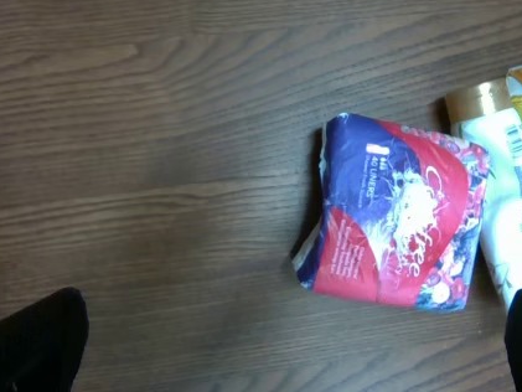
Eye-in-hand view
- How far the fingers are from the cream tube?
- About 281 mm straight-line.
